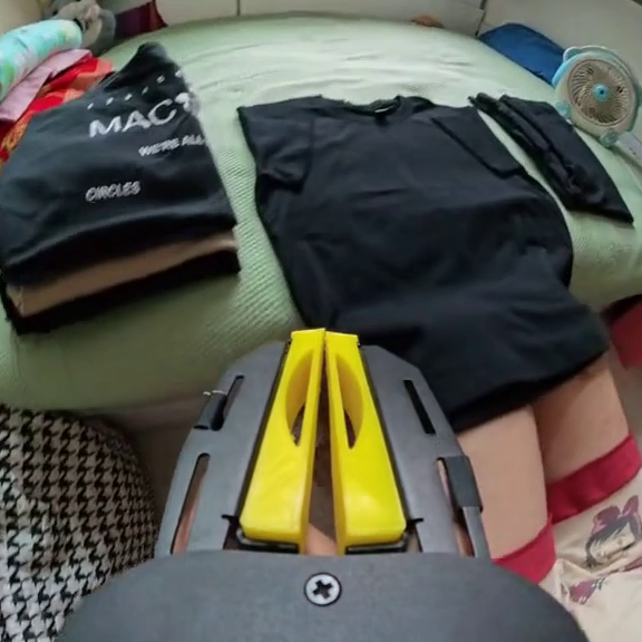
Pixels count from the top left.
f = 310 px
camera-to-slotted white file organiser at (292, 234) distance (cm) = no slotted white file organiser in view
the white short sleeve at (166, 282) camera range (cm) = white short sleeve not found
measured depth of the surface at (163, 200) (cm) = 36
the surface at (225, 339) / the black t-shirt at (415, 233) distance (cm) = 31
